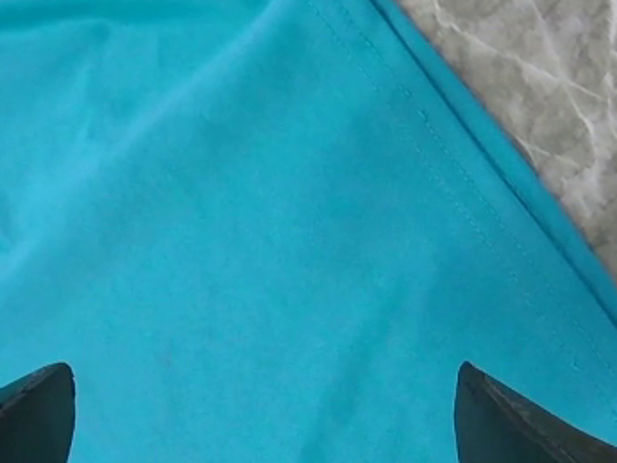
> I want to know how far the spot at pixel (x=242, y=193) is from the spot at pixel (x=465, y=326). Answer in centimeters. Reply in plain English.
The segment joining the spot at pixel (x=242, y=193) and the spot at pixel (x=465, y=326) has a length of 9.9 centimeters.
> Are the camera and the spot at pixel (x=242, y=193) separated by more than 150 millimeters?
Yes
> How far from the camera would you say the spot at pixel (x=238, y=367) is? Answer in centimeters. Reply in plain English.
The z-distance from the camera to the spot at pixel (x=238, y=367) is 27.1 centimeters.
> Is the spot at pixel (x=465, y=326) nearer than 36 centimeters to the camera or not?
Yes
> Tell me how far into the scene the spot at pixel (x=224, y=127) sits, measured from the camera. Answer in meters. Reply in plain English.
Along the camera's viewing axis, the spot at pixel (x=224, y=127) is 0.282 meters out.
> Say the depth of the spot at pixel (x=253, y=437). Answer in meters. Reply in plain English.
In camera coordinates, the spot at pixel (x=253, y=437) has a depth of 0.266 meters.
